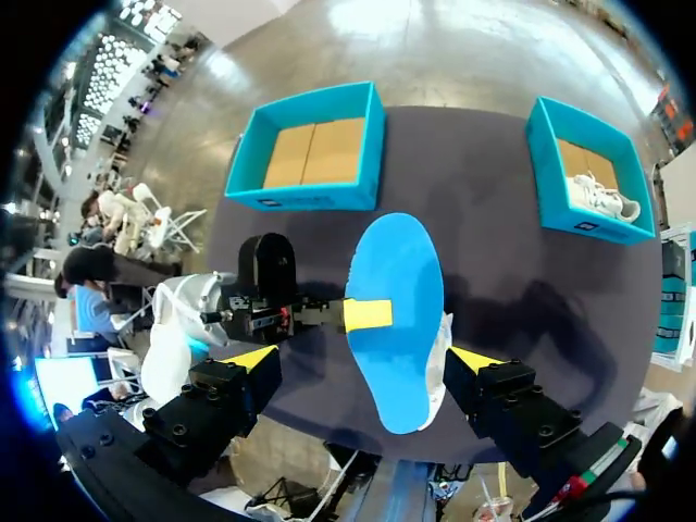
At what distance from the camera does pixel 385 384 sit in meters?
0.211

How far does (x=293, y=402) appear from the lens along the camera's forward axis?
1.803 feet

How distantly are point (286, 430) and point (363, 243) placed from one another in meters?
1.869

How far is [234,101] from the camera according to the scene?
1.935 metres

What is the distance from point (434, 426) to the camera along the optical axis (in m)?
0.445

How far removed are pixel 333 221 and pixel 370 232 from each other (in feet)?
1.213

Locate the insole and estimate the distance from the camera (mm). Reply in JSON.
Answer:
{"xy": [397, 250], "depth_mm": 199}

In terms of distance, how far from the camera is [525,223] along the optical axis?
42.9 cm

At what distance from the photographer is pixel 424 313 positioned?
18.9 cm

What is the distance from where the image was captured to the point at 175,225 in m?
1.532

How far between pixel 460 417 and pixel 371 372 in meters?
0.409

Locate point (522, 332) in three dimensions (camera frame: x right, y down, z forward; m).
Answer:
(0.361, 0.147, 0.414)

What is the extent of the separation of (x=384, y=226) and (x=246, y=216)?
1.963 ft

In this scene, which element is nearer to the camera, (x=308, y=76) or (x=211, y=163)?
(x=308, y=76)

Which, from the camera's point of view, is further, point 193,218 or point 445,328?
point 193,218

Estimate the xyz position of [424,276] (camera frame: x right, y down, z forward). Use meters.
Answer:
(0.052, 0.008, 0.191)

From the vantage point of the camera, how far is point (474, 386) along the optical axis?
0.246 feet

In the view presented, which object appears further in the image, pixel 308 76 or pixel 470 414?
pixel 308 76
